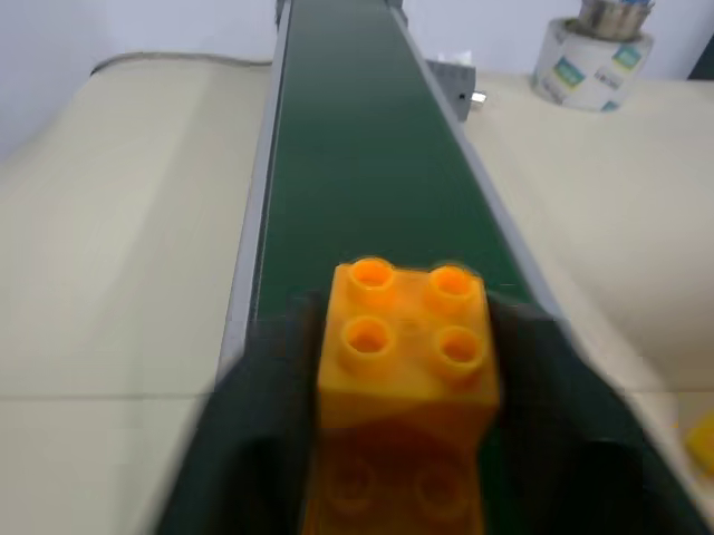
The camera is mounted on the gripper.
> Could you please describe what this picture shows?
An orange toy brick is held between dark, blurry gripper fingers in front of a long green conveyor belt on a cream-coloured surface, with a roll of printed tape or labels in the background.
> Estimate the true distance between the block at (x=408, y=347) and the surface at (x=85, y=415). Give it in inches. Round it.
About 6 inches.
> Quick one: depth of the block at (x=408, y=347)? Give it in inches. Round it.
The camera is 3 inches from the block at (x=408, y=347).
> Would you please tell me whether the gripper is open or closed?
The gripper appears to be closed around the orange toy brick.
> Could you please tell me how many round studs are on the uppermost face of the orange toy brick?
Four studs.
